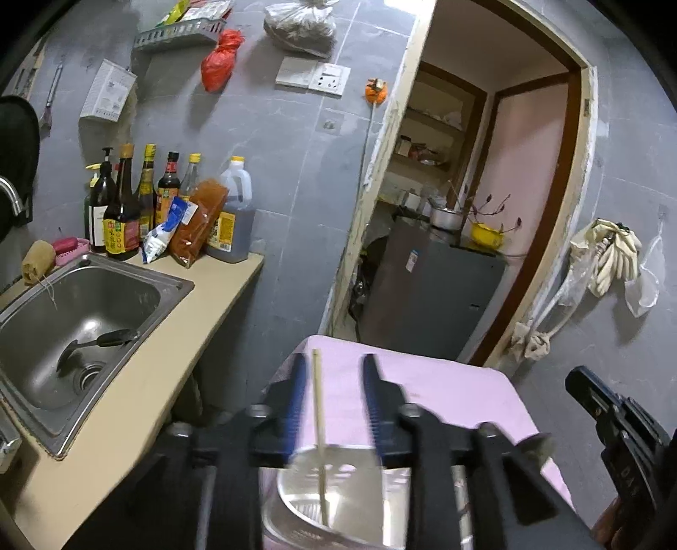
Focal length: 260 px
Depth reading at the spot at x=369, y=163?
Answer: Estimated at 591 mm.
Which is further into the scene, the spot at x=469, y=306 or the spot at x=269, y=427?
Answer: Probably the spot at x=469, y=306.
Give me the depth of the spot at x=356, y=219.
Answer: 662 mm from the camera.
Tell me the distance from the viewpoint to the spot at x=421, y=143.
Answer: Somewhere near 1690 mm.
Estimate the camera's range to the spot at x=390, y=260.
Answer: Somewhere near 1444 mm.
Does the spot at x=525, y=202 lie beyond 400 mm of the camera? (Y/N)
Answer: Y
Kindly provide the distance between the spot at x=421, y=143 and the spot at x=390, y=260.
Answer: About 1070 mm, straight-line.
